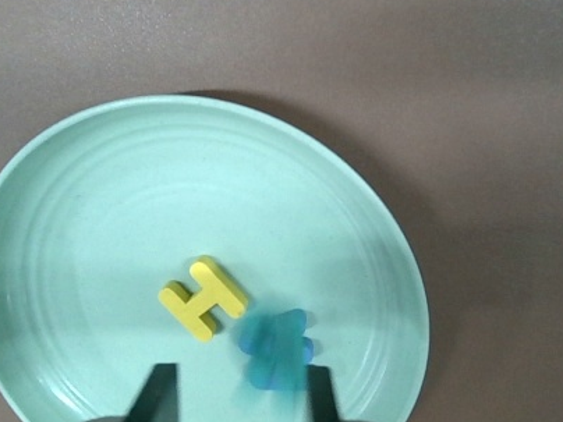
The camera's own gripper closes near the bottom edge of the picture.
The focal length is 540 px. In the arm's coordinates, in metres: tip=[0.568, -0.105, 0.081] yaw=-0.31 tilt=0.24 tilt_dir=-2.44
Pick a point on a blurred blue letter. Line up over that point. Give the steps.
Blurred blue letter: pixel (279, 347)
Spot straight below the gripper: (274, 295)
Offset right in the image: about 0.002 m
Offset up in the image: about -0.023 m
Image right, in the arm's axes = (cos(yaw), sin(yaw)) = (cos(-0.31), sin(-0.31)) = (0.952, -0.305)
Image up, in the arm's axes = (-sin(yaw), cos(yaw)) = (0.305, 0.952)
Move = offset right * image right + offset up * image up = 0.002 * (0.952, -0.305) + (-0.023) * (0.305, 0.952) = (-0.005, -0.023) m
New position = tip + move = (0.568, -0.105) + (-0.005, -0.023) = (0.563, -0.128) m
Length of the move = sqrt((-0.005)^2 + (-0.023)^2) = 0.024 m
Lined up before the move (within 0.02 m)? 0.024 >= 0.02, so no
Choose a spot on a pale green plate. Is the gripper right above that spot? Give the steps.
Pale green plate: pixel (48, 229)
Spot straight below the gripper: (274, 295)
Offset right in the image: about -0.103 m
Offset up in the image: about 0.030 m
Image right, in the arm's axes = (cos(yaw), sin(yaw)) = (cos(-0.31), sin(-0.31)) = (0.952, -0.305)
Image up, in the arm's axes = (-sin(yaw), cos(yaw)) = (0.305, 0.952)
Move = offset right * image right + offset up * image up = -0.103 * (0.952, -0.305) + 0.030 * (0.305, 0.952) = (-0.089, 0.060) m
New position = tip + move = (0.568, -0.105) + (-0.089, 0.060) = (0.479, -0.045) m
Length of the move = sqrt((-0.089)^2 + 0.060^2) = 0.107 m
Lined up (within 0.02 m)? 0.107 >= 0.02, so no
